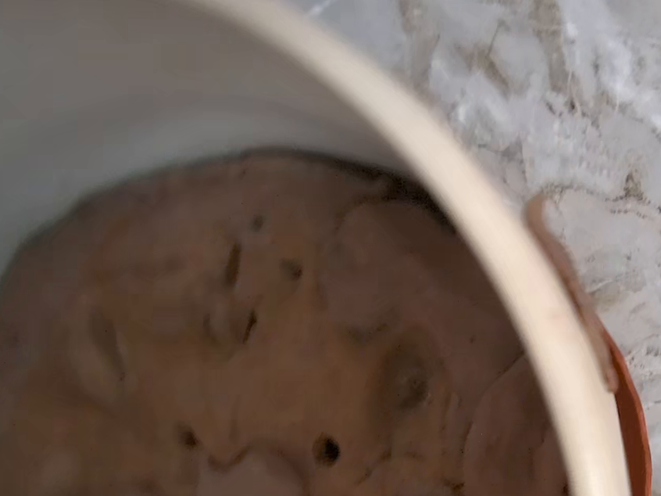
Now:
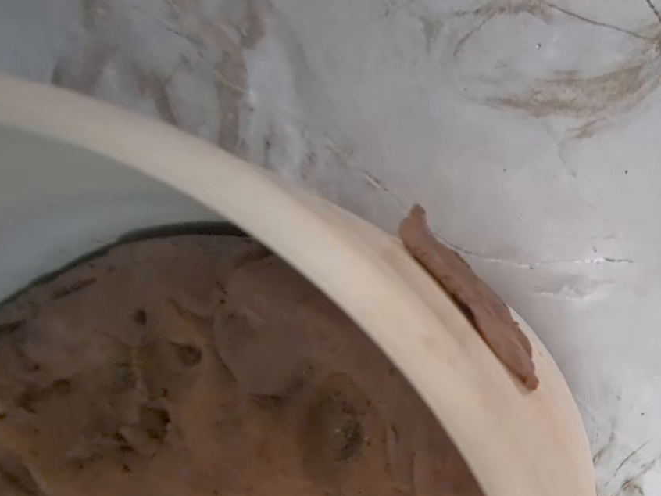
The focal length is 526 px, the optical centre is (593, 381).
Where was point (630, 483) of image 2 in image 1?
out of view
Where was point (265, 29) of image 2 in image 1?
out of view
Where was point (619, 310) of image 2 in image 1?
out of view
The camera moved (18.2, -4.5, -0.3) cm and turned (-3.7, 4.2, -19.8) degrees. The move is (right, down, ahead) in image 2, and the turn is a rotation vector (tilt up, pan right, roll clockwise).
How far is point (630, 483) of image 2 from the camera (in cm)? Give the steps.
Match in image 1: out of view, so can't triangulate
Depth ≈ 25.4 cm
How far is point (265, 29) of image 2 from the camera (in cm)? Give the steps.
Match in image 1: out of view, so can't triangulate
Depth ≈ 23.5 cm
